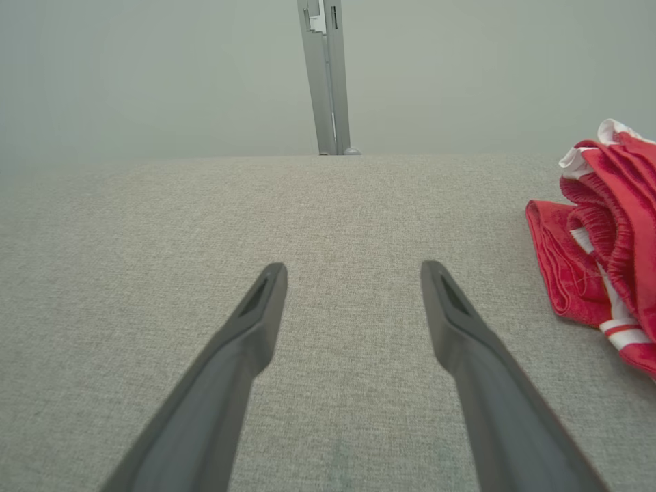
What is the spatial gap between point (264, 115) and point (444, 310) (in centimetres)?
68.7

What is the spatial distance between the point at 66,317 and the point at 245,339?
8.88 inches

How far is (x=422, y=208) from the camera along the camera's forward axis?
28.9 centimetres

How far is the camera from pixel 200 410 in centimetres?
6.4

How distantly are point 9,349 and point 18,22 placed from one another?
78.6 centimetres

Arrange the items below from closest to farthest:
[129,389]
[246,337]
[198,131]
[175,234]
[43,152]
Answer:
1. [246,337]
2. [129,389]
3. [175,234]
4. [198,131]
5. [43,152]

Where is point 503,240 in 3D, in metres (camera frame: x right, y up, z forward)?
(0.131, 0.004, 0.247)

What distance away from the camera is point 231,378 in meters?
0.072

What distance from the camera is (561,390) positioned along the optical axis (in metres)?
0.164

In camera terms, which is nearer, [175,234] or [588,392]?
[588,392]

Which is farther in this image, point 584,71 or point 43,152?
point 43,152

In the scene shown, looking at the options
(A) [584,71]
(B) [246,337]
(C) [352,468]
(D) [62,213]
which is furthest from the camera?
(A) [584,71]

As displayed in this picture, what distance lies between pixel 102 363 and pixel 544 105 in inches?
28.53

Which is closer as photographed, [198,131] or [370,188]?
[370,188]

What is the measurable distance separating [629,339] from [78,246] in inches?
15.69

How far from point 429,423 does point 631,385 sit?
107 millimetres

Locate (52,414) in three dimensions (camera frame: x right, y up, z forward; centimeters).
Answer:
(-15.2, -9.3, 18.6)

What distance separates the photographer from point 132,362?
202 millimetres

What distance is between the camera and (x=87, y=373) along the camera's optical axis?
0.201m

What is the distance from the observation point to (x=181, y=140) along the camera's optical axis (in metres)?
0.759

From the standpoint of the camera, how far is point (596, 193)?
0.671 ft

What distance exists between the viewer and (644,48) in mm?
500

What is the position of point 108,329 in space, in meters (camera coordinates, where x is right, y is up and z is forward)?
(-0.143, -0.054, 0.223)
